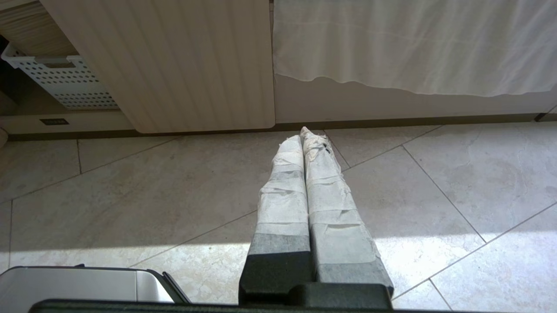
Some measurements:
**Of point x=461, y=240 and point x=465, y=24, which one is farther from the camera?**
point x=461, y=240

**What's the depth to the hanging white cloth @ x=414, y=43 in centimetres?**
60.7

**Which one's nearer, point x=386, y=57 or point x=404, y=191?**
point x=386, y=57

